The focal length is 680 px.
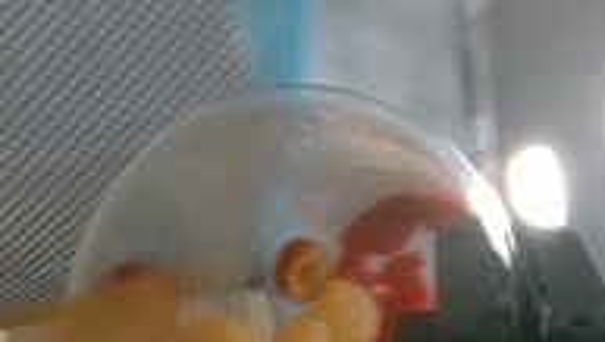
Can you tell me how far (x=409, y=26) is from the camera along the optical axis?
0.201m

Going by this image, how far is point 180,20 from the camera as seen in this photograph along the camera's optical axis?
210mm

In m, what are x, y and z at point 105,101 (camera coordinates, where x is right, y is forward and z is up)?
(-0.056, 0.217, 0.020)

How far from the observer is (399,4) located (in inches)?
7.82

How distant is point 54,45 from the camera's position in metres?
0.214

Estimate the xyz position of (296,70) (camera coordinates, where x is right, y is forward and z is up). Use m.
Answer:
(-0.001, 0.184, 0.026)

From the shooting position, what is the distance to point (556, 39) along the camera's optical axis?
223.9 cm

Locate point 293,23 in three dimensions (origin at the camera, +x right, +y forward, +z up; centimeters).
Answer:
(-0.2, 18.2, 3.8)

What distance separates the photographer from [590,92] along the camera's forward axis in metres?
2.170

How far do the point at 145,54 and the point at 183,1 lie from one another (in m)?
0.019

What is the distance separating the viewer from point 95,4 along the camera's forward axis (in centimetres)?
21.2

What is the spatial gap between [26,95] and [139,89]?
1.25 inches

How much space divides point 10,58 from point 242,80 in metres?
0.064

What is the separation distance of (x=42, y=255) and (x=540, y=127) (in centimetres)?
227.5

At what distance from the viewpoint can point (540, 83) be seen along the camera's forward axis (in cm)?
229.5

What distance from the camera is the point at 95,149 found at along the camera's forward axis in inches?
8.74
